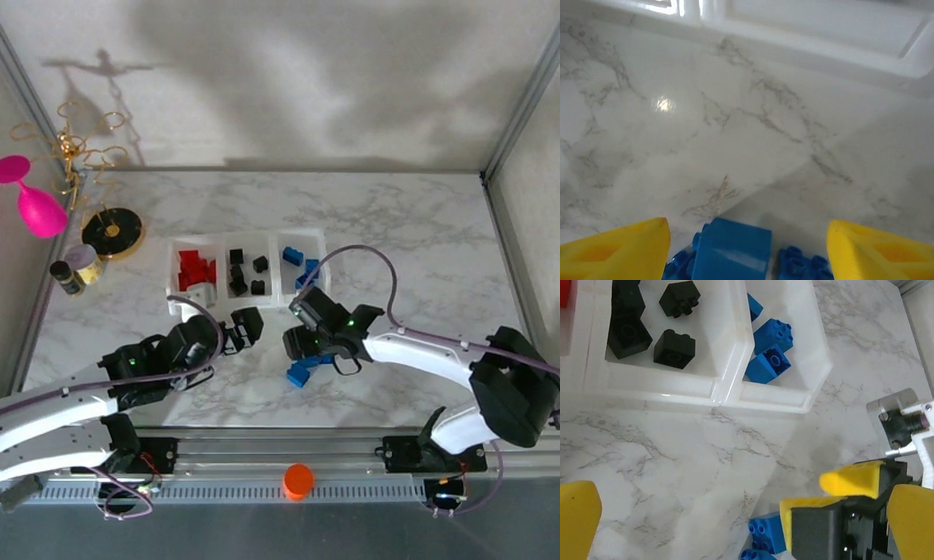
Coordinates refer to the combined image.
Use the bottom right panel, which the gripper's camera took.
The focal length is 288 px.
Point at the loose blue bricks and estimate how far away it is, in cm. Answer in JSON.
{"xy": [771, 537], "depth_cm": 26.0}
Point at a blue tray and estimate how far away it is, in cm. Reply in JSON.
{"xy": [811, 373], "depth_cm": 33.7}
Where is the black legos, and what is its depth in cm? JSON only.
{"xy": [632, 335], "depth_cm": 25.7}
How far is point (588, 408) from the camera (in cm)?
24.1
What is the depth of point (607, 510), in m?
0.224
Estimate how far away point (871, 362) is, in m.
0.536
